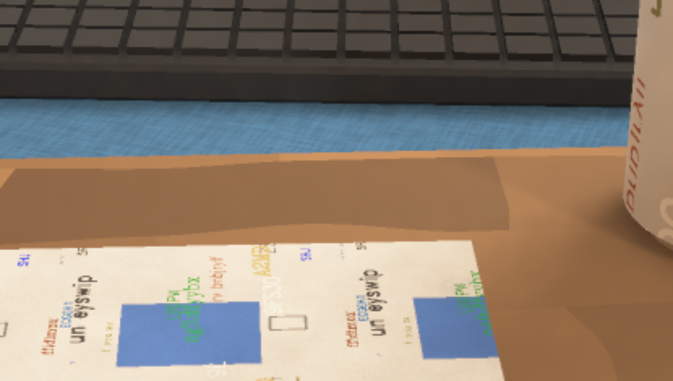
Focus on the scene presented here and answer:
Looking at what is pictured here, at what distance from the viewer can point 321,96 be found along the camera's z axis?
2.195ft

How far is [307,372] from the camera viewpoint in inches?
18.57

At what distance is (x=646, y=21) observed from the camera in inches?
21.76

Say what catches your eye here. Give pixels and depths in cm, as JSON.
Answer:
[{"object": "keyboard", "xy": [192, 20], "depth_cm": 69.5}]

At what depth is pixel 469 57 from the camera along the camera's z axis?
0.672m

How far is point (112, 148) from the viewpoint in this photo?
2.096 feet

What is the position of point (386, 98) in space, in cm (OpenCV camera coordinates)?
(1.8, -3.2, 66.9)

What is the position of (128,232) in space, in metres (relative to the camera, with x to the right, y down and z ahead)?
(-0.062, 0.013, 0.580)

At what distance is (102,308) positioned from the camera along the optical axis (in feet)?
1.636

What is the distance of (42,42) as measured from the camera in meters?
0.674

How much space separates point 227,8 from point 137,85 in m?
0.056

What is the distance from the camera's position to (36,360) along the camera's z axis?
1.562 feet
